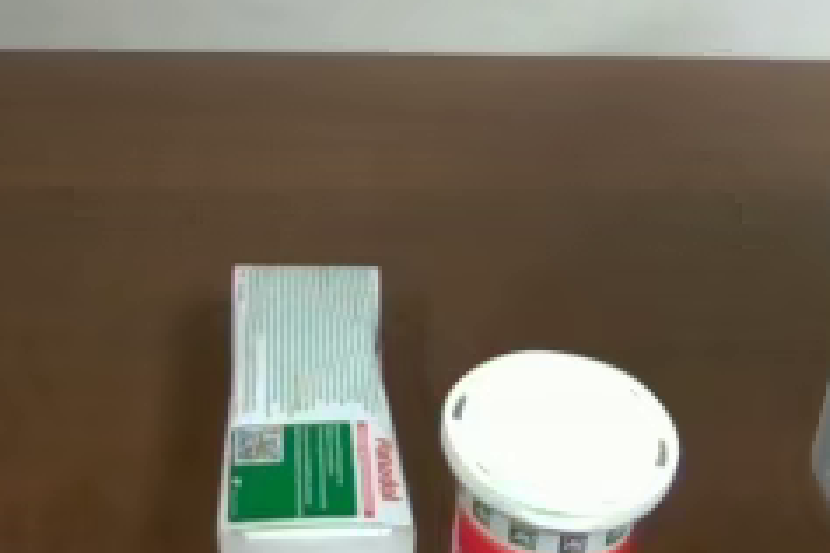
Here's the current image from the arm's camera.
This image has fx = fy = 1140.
Operator: width of the white cap? No need to be exact.
Robot: 0.03 m
